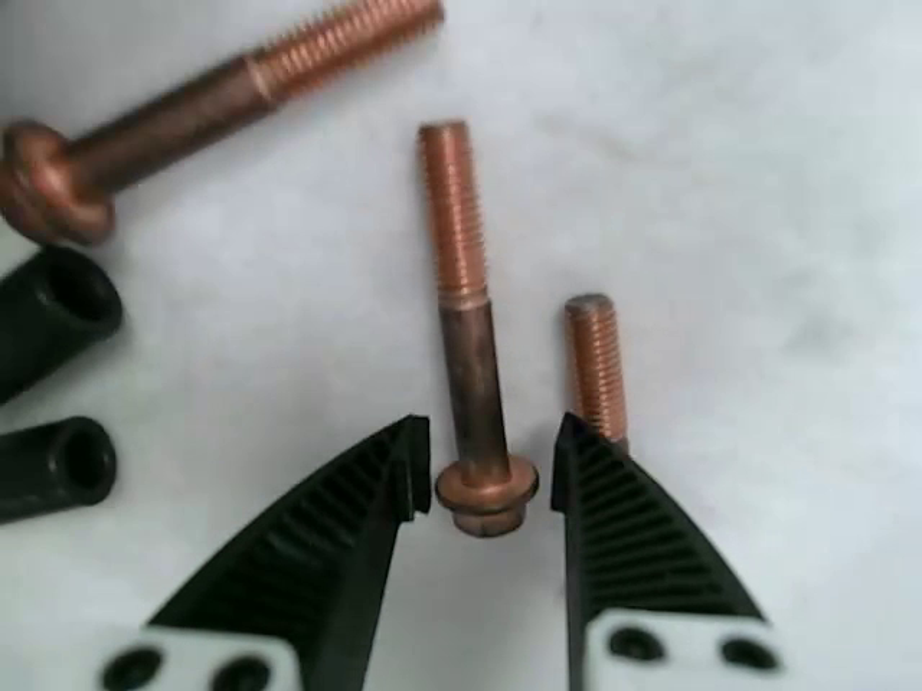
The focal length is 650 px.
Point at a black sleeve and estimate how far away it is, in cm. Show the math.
Pixel: (51, 310)
Opposite edges: (10, 273), (68, 361)
Span in pixels = sqrt((68 - 10)^2 + (361 - 273)^2) = 105 px
Real span: about 1.8 cm
Distance = focal length * real span / span in pixels = 650 * 1.8 / 105 = 11.1 cm
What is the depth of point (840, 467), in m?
0.143
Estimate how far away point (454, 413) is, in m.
0.132
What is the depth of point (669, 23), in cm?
11.0
